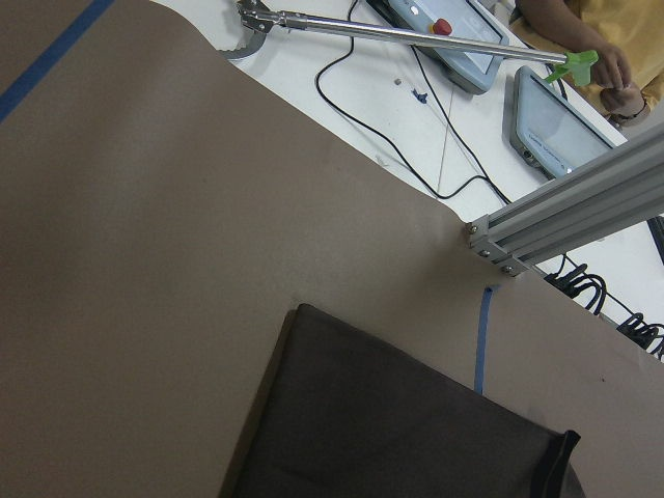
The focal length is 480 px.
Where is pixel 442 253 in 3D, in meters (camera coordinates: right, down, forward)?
(0.103, 0.002, 0.453)

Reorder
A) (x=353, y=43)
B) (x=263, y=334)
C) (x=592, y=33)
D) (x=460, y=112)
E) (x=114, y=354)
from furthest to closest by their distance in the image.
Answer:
(x=592, y=33) → (x=460, y=112) → (x=353, y=43) → (x=263, y=334) → (x=114, y=354)

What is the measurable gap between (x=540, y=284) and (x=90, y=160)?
0.45 metres

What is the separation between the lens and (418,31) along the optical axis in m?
0.72

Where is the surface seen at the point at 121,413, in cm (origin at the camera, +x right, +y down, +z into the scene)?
(-11.3, 8.7, 25.9)

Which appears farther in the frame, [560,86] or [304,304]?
[560,86]

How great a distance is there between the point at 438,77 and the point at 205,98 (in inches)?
20.06

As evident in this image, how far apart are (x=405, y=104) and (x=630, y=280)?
1.782 feet

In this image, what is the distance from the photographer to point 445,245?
45.9 centimetres

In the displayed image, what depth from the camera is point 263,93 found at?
1.317ft

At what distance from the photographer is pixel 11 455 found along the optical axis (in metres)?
0.23

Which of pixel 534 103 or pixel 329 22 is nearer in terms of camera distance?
pixel 329 22

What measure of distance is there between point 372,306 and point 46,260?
0.23m

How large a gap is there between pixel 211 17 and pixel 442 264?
380 mm

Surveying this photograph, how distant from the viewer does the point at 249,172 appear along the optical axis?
0.36 metres

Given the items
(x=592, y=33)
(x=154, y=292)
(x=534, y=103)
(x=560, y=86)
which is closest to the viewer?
(x=154, y=292)

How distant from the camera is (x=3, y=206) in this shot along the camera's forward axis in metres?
0.26

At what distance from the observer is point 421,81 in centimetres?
74.1

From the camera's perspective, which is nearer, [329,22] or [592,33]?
[329,22]

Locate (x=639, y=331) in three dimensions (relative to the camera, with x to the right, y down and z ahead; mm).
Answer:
(457, 119, 717)

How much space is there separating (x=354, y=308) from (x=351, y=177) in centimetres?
12.0

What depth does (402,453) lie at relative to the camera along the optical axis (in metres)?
0.35

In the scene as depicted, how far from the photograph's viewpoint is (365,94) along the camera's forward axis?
0.65 meters
